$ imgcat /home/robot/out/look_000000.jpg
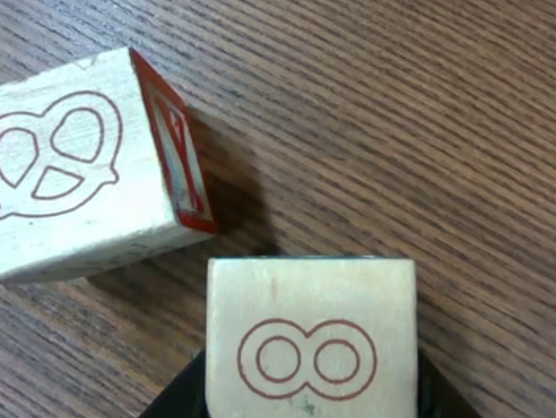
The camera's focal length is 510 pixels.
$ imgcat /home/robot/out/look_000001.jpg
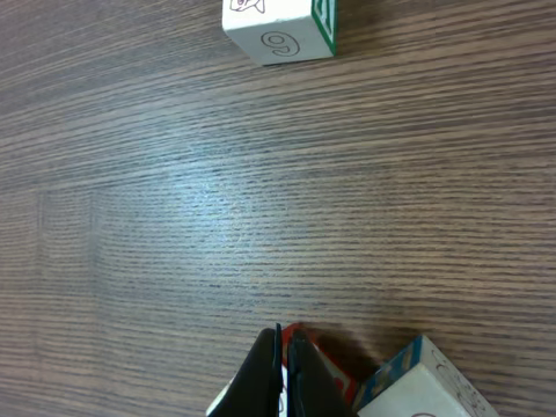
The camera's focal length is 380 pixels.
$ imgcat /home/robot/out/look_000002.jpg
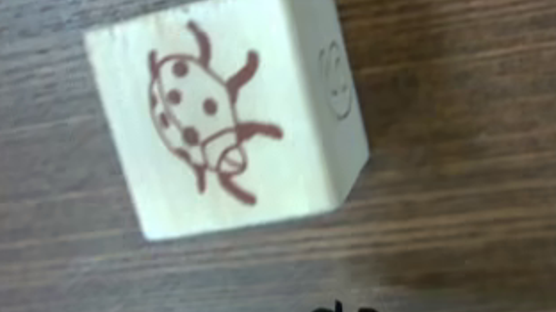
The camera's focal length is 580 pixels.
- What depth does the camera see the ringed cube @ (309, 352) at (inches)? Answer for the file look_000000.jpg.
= 2.8
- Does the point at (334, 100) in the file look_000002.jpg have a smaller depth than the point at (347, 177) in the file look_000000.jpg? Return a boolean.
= true
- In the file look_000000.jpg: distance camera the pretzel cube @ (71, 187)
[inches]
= 3.0
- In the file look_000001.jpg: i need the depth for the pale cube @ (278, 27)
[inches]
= 4.6
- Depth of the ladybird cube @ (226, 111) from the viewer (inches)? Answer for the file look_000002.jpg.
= 2.9
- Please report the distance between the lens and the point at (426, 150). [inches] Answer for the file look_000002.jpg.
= 3.9
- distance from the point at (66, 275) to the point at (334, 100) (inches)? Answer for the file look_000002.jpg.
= 3.0
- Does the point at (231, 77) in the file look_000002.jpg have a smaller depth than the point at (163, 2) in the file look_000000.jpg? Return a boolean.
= true
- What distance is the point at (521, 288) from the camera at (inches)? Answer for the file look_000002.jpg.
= 4.0
